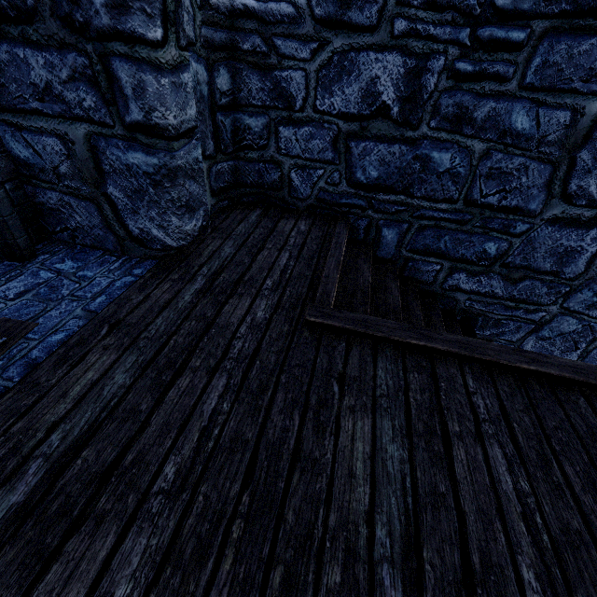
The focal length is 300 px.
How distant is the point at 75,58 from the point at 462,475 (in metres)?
3.10

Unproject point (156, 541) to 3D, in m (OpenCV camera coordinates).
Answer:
(-0.54, 0.92, 1.13)

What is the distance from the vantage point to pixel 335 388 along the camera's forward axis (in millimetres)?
1741

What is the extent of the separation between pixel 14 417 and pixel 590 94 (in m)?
4.63

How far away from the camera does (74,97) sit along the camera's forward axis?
74.6 inches

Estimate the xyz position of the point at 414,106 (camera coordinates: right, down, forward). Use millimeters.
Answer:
(1110, -1832, 2854)

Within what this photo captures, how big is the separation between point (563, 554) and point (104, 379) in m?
2.28

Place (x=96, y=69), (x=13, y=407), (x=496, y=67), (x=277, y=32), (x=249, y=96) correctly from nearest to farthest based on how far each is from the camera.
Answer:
(x=13, y=407) → (x=96, y=69) → (x=496, y=67) → (x=277, y=32) → (x=249, y=96)

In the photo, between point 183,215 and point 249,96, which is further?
point 249,96

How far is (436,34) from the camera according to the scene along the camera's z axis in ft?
8.30

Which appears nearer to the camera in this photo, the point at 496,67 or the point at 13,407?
the point at 13,407

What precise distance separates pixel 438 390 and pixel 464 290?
2528mm

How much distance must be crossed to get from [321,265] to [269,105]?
5.94ft

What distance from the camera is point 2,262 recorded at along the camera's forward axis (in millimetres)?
2365

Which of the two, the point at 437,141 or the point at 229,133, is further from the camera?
the point at 229,133

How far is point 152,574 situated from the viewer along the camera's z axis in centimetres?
106

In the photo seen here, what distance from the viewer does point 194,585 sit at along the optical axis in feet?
3.43

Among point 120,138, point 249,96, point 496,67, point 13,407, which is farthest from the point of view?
point 249,96

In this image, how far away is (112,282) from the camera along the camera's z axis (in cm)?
232

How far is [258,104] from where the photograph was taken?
311 centimetres

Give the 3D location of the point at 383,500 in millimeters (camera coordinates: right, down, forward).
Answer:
(375, 887, 1311)

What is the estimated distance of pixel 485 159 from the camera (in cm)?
298

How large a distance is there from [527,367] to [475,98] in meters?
2.40
